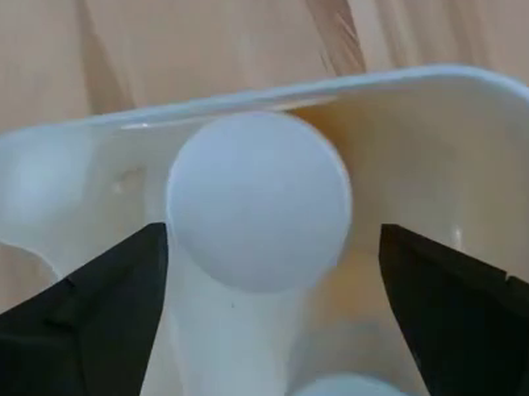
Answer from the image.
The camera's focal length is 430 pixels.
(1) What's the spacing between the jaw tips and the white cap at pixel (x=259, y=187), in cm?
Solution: 1.9 cm
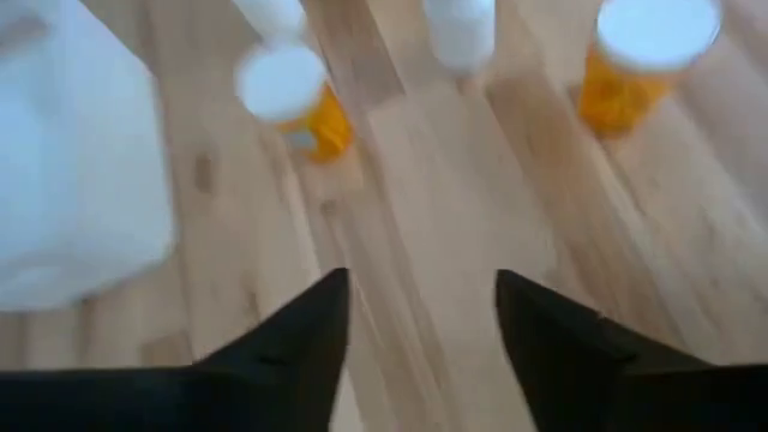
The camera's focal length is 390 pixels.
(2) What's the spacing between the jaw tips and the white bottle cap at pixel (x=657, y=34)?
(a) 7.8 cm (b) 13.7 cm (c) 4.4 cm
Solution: b
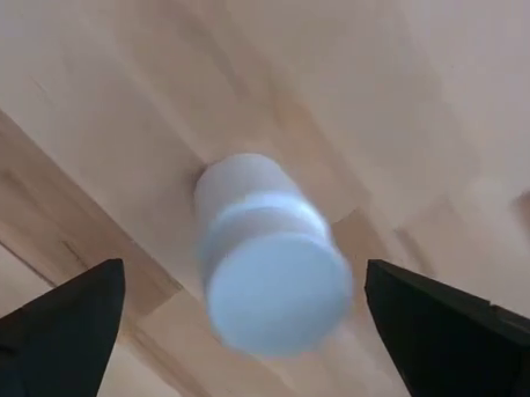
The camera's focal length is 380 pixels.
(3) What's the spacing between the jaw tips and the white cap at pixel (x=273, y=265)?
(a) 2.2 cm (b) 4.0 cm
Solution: a
